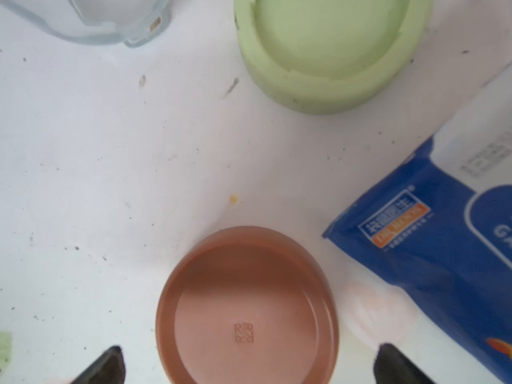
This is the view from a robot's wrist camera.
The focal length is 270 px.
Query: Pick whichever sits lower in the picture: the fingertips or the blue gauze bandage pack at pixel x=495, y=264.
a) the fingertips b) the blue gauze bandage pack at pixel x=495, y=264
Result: a) the fingertips
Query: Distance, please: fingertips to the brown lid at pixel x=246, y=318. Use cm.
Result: 2.4 cm
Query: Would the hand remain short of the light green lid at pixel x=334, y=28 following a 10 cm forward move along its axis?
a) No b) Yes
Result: a) No
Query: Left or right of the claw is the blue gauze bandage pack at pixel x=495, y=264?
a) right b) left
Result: a) right
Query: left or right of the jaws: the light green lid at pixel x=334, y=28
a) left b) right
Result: b) right
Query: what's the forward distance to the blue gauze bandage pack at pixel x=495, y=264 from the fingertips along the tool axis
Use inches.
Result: 0.5 in
